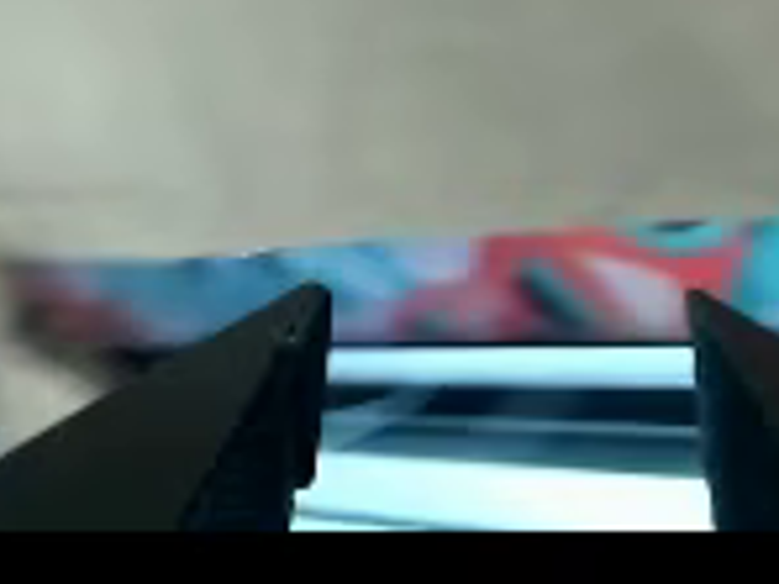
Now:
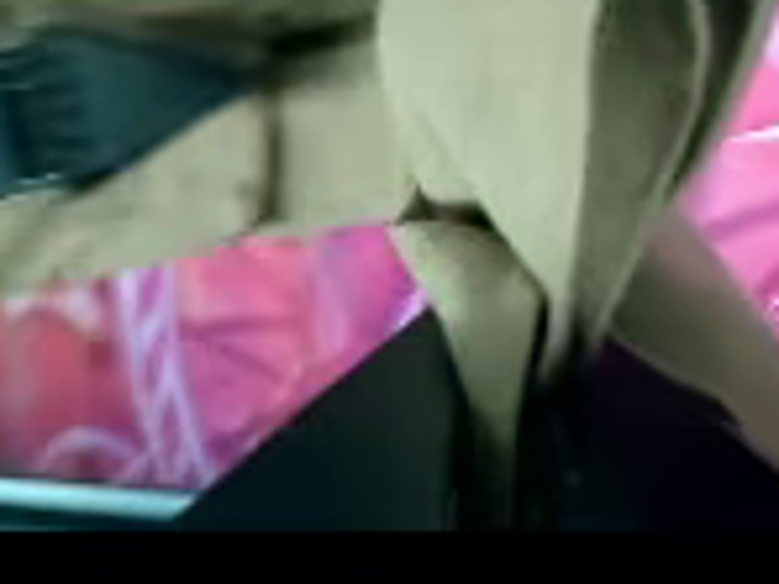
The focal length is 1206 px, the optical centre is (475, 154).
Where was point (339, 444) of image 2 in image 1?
on the gripper
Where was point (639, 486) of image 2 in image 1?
on the gripper
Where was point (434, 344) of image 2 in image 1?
on the gripper
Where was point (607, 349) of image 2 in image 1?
on the gripper
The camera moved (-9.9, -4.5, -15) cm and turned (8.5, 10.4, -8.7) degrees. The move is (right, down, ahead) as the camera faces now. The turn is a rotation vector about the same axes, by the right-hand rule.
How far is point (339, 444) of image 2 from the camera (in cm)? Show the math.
Match in image 1: it moves with the camera, so can't triangulate
Depth ≈ 11.4 cm
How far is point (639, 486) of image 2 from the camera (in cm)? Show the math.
Match in image 1: it moves with the camera, so can't triangulate
Depth ≈ 10.7 cm
